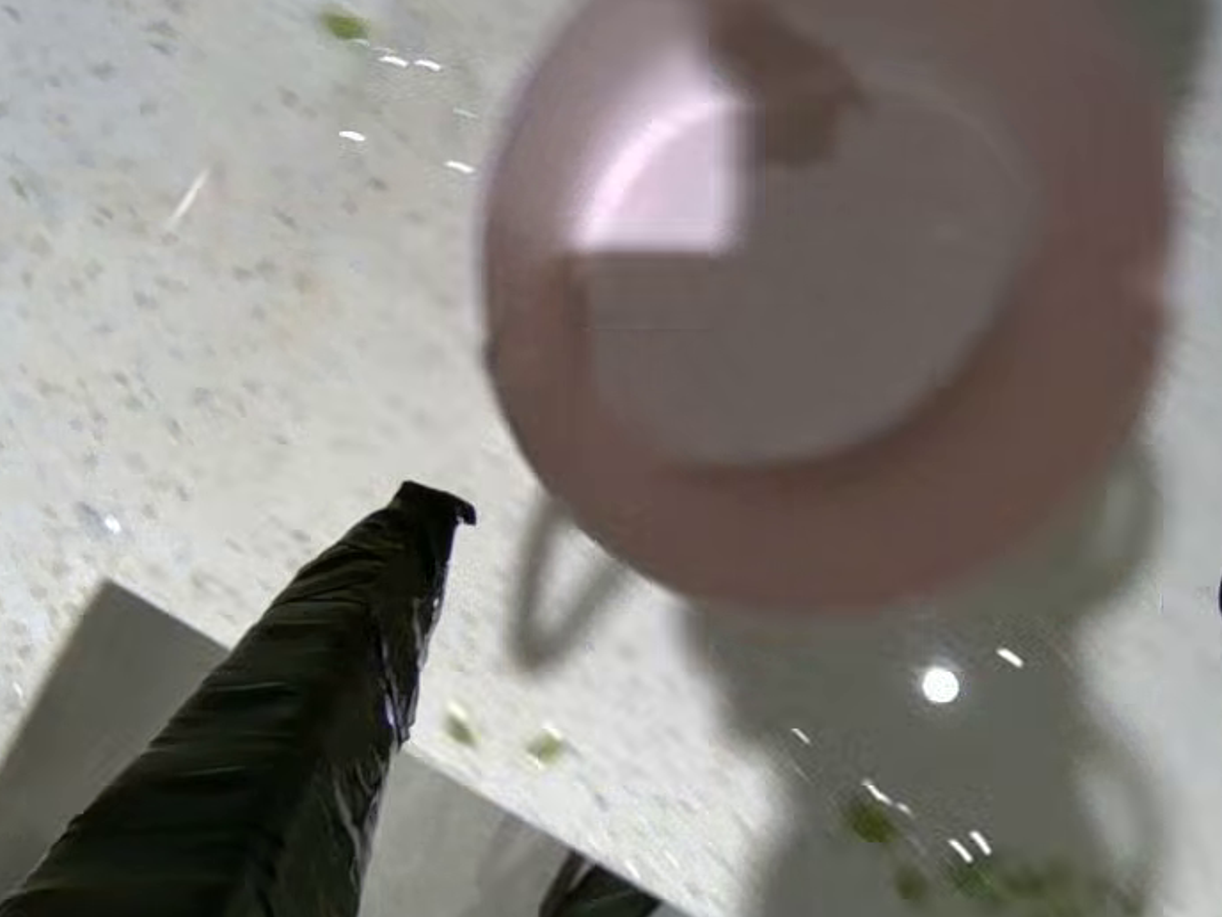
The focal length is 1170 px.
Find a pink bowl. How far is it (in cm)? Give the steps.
Pixel: (830, 178)
Endpoints: (487, 299), (1160, 299)
Span in pixels = 1160 - 487 = 673 px
True span ≈ 13.9 cm
Depth = focal length × true span / span in pixels = 1170 × 13.9 / 673 = 24.2 cm
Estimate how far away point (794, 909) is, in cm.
28.9
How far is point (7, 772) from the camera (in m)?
0.26
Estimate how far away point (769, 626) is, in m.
0.26
